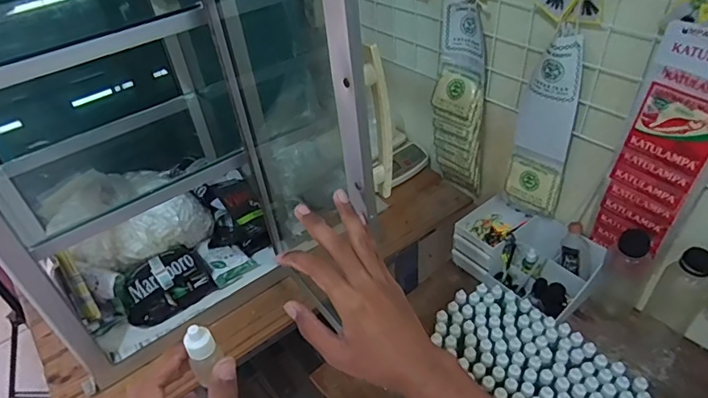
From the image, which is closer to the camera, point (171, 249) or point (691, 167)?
point (691, 167)

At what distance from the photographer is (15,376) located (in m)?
1.398

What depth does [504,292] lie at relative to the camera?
840 mm

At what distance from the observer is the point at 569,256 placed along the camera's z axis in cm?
84.8

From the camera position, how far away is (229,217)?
32.03 inches

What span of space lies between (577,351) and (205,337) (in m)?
0.622

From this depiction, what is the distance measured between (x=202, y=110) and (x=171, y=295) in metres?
0.335

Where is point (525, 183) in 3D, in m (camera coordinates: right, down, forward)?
(0.305, -0.028, 0.856)

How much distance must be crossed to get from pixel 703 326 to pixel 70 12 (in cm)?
108.0

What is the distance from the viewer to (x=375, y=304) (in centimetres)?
38.7

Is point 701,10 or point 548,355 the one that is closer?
point 701,10

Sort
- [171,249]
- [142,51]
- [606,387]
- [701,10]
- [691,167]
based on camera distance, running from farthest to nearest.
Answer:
[142,51] → [171,249] → [606,387] → [691,167] → [701,10]

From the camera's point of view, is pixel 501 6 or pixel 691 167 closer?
pixel 691 167

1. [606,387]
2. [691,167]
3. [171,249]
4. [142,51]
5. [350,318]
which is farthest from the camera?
[142,51]

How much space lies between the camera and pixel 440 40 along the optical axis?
0.864m

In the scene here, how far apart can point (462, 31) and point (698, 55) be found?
13.78 inches

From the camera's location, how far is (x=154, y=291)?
72.8 centimetres

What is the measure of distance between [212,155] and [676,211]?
77.6 cm

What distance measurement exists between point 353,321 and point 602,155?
21.02 inches

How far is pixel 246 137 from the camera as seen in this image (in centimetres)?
64.3

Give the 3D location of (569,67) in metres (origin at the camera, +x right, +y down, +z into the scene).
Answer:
(0.308, -0.189, 0.688)

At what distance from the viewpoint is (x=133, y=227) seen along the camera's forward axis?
0.752 meters

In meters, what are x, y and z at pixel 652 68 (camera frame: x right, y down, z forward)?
(0.386, -0.168, 0.621)
